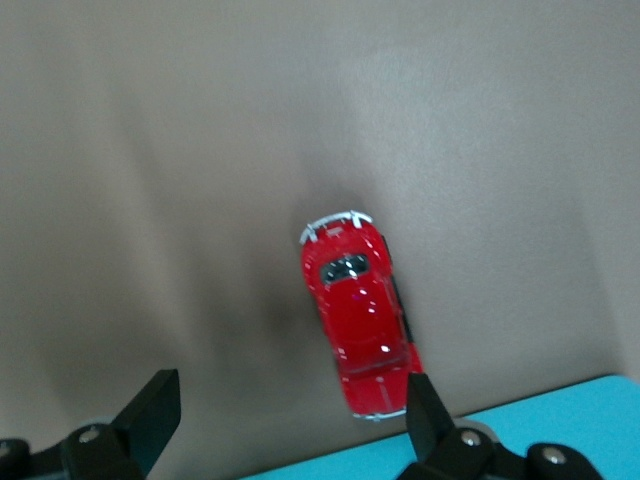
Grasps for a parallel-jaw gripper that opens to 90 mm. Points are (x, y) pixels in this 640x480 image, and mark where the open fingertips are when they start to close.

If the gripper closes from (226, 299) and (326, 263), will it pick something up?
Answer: No

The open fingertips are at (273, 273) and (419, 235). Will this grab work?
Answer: Yes

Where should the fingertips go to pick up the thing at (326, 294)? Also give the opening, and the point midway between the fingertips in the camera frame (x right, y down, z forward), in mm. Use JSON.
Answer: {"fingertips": [[309, 323], [414, 292]], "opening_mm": 59, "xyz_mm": [21, 36, 209]}

